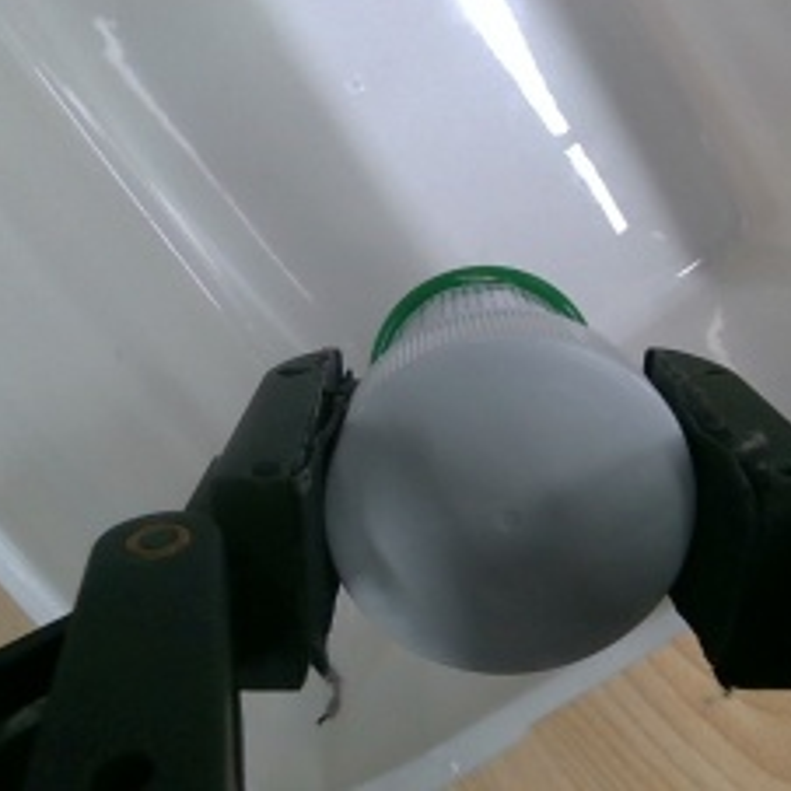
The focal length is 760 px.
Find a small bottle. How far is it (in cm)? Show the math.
Position in the image: (509, 488)
Opposite edges: (366, 615), (621, 360)
Span in the image = √((621 − 366)² + (615 − 360)²) = 361 px
Actual span ≈ 4.0 cm
Depth = focal length × actual span ÷ span in the image = 760 × 4.0 ÷ 361 = 8.4 cm
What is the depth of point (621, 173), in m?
0.224
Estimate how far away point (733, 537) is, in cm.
7.6
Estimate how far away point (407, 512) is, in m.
0.082
